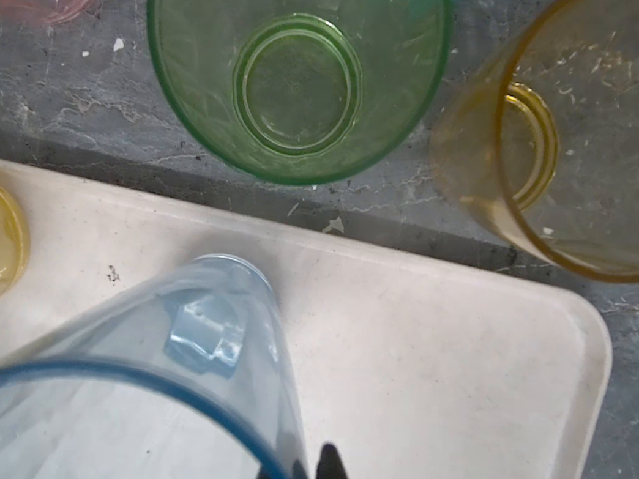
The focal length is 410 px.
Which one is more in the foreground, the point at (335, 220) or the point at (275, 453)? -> The point at (275, 453)
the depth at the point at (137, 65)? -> 19.3 centimetres
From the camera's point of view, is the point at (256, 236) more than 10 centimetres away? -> Yes
